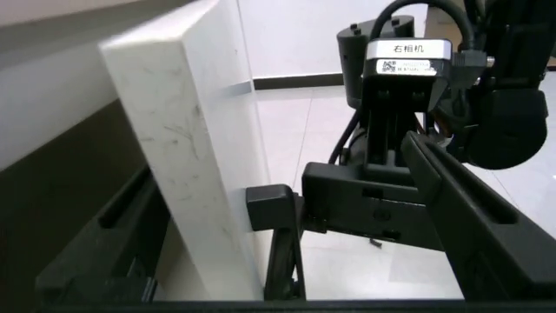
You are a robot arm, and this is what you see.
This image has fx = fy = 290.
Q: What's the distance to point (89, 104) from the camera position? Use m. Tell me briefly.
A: 0.192 meters, roughly.
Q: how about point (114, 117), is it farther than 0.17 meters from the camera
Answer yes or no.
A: Yes
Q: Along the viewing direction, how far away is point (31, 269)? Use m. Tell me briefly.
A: Estimated at 0.156 meters.
